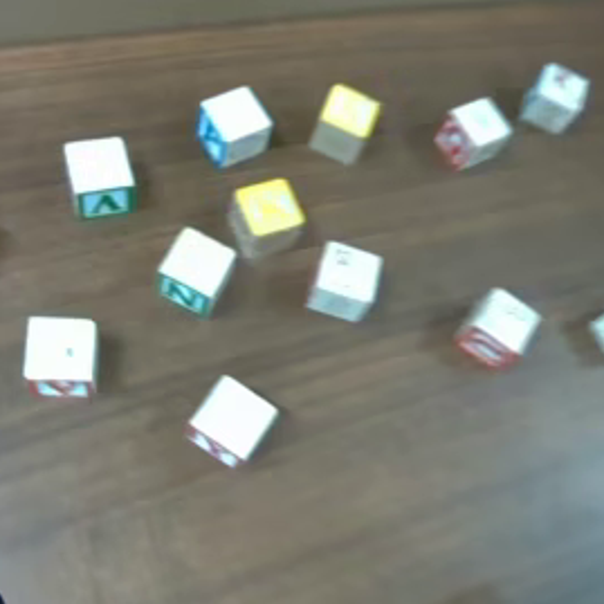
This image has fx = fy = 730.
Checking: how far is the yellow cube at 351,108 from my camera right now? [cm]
approximately 43.1 cm
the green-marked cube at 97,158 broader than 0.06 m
no
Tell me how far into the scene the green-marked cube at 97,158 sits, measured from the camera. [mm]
approximately 378 mm
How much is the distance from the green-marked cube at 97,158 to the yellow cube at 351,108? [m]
approximately 0.148 m
